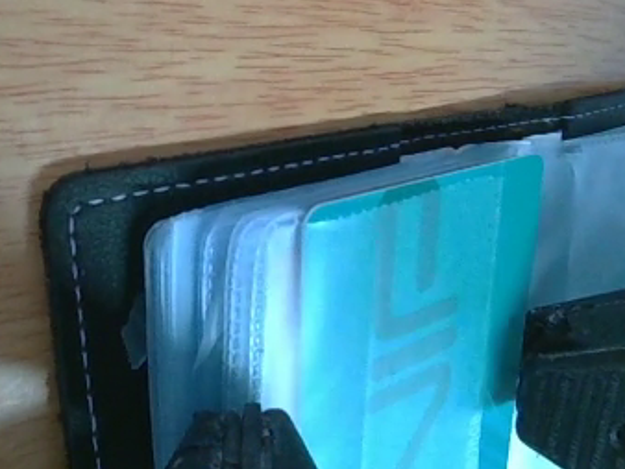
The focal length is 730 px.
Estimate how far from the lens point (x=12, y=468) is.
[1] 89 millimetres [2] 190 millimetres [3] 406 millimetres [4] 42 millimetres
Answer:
1
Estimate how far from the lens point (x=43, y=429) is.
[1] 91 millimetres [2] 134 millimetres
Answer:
1
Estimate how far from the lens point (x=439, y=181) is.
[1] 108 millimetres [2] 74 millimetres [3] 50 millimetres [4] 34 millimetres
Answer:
1
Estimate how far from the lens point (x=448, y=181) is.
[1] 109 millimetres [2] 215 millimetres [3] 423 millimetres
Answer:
1
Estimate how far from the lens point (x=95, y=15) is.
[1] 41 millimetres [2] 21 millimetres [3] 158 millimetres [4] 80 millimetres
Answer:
4
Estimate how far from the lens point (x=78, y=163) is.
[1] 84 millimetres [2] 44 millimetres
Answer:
1
